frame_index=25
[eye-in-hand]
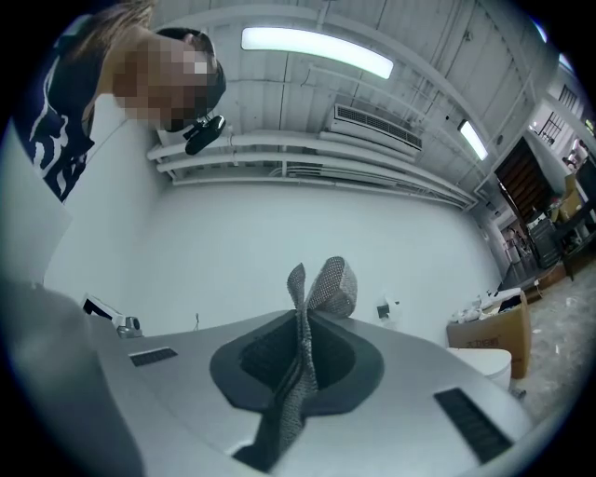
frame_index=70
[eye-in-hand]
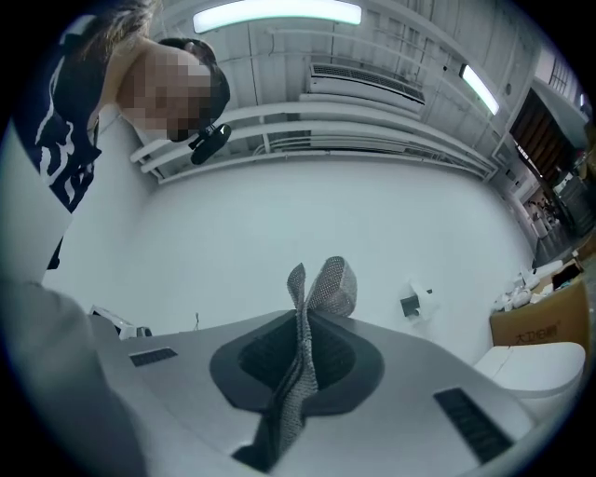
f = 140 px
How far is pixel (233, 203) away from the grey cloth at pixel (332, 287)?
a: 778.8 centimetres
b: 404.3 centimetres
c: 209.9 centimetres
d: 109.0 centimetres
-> d: 109.0 centimetres
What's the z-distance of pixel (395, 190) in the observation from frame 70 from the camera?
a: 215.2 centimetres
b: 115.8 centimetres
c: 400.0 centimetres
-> b: 115.8 centimetres
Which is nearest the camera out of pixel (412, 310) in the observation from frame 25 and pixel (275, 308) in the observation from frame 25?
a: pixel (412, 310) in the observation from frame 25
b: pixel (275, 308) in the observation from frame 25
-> b: pixel (275, 308) in the observation from frame 25
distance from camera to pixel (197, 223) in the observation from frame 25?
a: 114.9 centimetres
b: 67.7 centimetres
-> a: 114.9 centimetres
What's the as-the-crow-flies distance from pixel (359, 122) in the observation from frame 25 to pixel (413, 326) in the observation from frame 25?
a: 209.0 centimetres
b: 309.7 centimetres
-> a: 209.0 centimetres
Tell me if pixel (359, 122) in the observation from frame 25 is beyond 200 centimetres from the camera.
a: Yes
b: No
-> b: No
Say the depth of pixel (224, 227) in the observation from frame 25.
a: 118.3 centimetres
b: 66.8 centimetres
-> a: 118.3 centimetres
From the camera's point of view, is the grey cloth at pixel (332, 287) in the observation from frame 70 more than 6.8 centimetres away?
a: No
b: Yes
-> b: Yes
